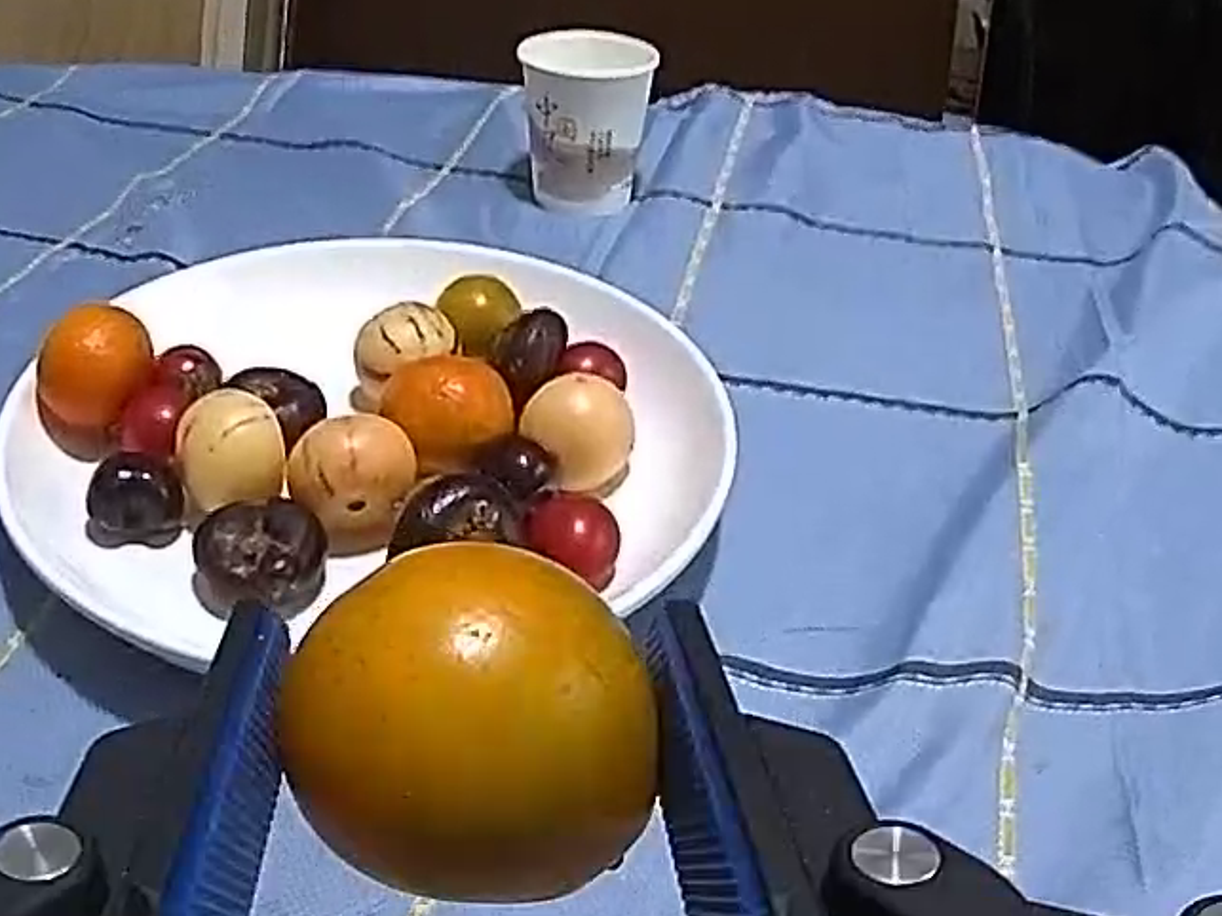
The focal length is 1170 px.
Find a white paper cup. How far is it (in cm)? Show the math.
Pixel: (586, 114)
Edge pixels: (525, 117), (647, 117)
Size in pixels = 647 - 525 = 122 px
Actual size ~ 6.2 cm
Depth = focal length * actual size / size in pixels = 1170 * 6.2 / 122 = 59.5 cm
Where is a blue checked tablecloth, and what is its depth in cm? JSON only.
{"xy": [1034, 561], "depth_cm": 36.1}
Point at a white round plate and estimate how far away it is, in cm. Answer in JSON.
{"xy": [681, 460], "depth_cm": 40.0}
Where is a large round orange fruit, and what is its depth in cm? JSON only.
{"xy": [466, 721], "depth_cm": 10.0}
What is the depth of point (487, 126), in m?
0.712
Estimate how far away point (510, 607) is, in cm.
10.7
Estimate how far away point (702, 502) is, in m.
0.364
